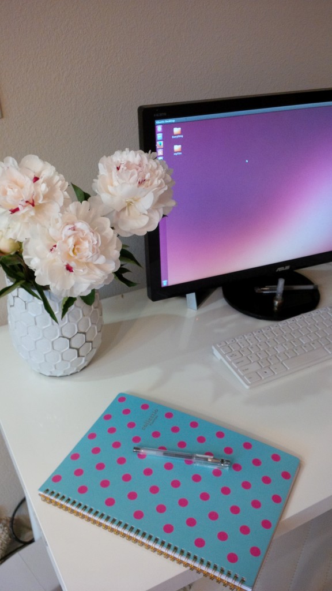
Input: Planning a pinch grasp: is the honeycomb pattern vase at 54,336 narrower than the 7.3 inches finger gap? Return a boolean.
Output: True
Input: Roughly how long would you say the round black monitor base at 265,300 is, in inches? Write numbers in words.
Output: Eight inches
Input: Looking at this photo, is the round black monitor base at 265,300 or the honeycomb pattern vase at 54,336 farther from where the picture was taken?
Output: The round black monitor base
